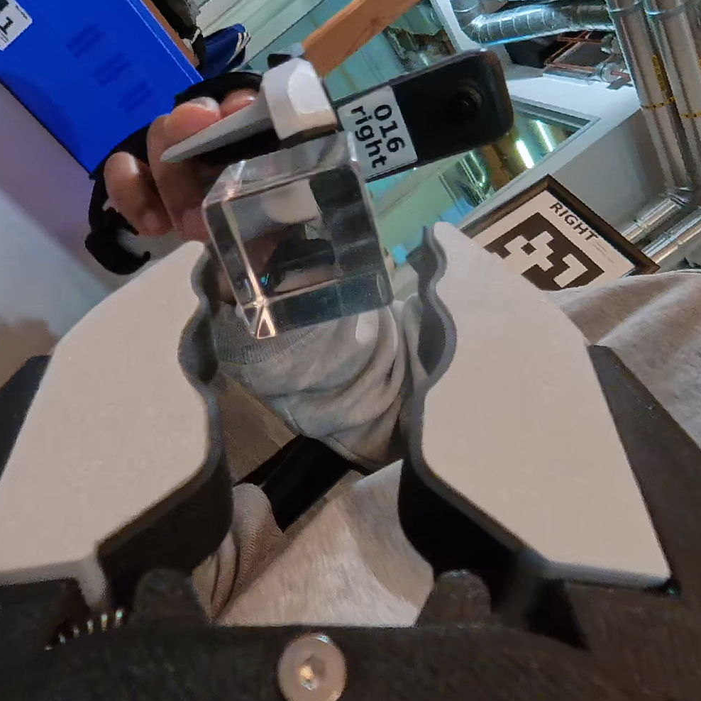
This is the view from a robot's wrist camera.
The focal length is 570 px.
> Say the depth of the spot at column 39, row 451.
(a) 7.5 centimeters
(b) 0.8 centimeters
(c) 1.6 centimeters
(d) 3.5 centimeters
a
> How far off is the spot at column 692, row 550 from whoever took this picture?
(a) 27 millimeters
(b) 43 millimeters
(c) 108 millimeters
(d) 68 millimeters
d
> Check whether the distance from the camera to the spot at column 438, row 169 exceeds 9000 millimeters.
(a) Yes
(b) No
b
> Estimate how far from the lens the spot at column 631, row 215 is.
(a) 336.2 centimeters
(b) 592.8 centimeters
a
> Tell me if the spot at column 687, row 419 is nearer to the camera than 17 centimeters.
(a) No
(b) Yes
a
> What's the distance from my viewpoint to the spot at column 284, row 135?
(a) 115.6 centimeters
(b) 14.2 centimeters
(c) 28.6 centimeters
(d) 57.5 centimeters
b
